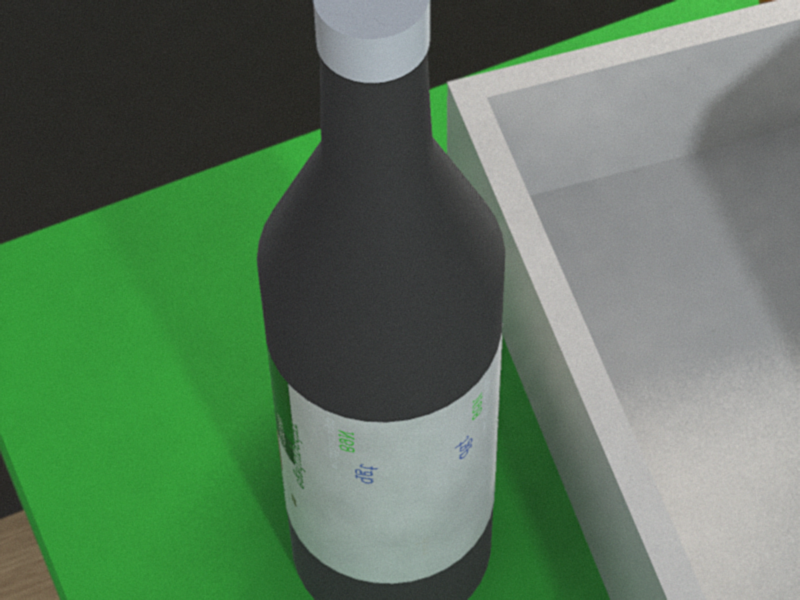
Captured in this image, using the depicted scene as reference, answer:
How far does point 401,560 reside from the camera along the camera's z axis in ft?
2.326

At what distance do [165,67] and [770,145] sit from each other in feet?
1.812

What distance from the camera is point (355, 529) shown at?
693 mm

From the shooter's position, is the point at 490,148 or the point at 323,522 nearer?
the point at 323,522

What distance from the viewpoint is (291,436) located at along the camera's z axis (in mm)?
670

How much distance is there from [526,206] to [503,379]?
81 millimetres

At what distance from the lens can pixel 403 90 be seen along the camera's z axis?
542 mm

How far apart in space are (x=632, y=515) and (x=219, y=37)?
0.703 m

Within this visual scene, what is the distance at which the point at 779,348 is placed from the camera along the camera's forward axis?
820 millimetres

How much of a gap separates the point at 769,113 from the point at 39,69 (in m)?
0.563

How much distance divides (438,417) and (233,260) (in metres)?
0.236

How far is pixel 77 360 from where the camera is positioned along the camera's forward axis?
0.825 meters

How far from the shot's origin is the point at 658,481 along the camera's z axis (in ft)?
2.581

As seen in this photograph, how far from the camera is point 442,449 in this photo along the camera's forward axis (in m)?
0.655

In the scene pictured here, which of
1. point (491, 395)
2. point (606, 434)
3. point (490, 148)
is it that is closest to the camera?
point (491, 395)

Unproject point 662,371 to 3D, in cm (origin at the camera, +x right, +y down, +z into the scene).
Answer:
(10.5, 2.8, 81.5)

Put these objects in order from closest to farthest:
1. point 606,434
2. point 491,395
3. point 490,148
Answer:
point 491,395 < point 606,434 < point 490,148

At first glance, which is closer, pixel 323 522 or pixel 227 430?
pixel 323 522

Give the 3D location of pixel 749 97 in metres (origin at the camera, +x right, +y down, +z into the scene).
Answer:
(0.146, -0.085, 0.856)

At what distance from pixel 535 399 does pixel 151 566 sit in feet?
0.530

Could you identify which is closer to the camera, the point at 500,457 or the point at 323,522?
the point at 323,522

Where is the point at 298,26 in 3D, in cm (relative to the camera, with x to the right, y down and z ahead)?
(-6.7, -18.1, 135.2)

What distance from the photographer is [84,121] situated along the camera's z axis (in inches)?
52.51
